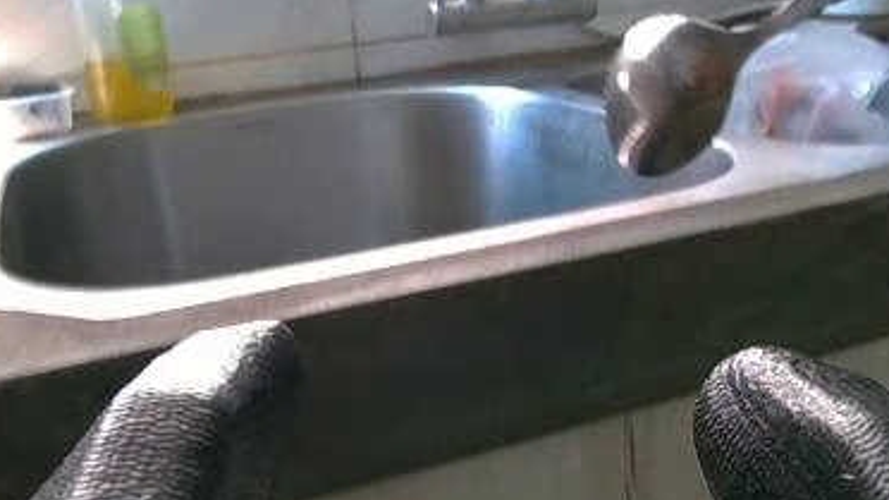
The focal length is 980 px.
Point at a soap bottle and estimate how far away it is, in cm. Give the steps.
Position in the image: (127, 72)
Endpoints: (78, 12), (154, 1)
Apparent span = √((154 − 78)² + (12 − 1)²) = 77 px
Actual span ≈ 6.3 cm
Distance from the camera = focal length × actual span / apparent span = 980 × 6.3 / 77 = 80.2 cm
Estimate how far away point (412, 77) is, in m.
0.96
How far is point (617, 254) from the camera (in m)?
0.44
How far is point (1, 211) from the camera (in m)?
0.61
